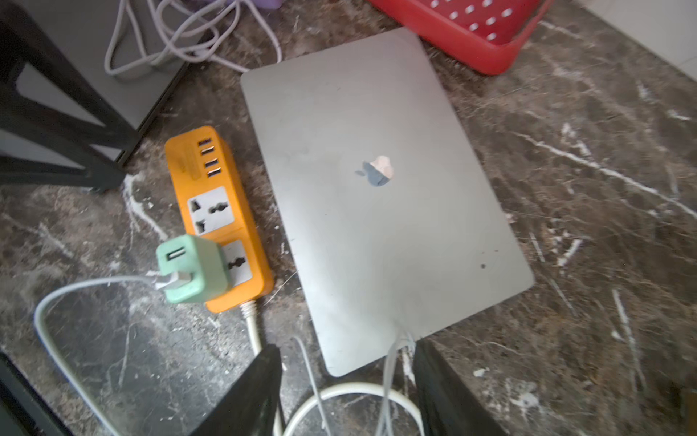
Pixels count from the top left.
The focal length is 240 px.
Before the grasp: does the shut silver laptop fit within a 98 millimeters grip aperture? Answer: no
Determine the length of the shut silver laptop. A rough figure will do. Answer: about 302 millimeters
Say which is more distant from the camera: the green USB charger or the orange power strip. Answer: the orange power strip
